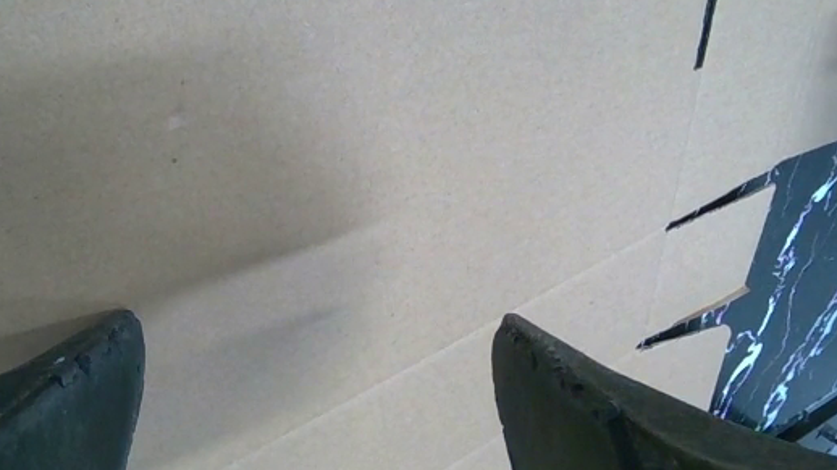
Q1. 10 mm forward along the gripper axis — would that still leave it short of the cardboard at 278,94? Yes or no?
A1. yes

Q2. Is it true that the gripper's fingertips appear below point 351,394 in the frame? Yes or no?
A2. no

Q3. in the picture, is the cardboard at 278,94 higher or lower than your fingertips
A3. higher

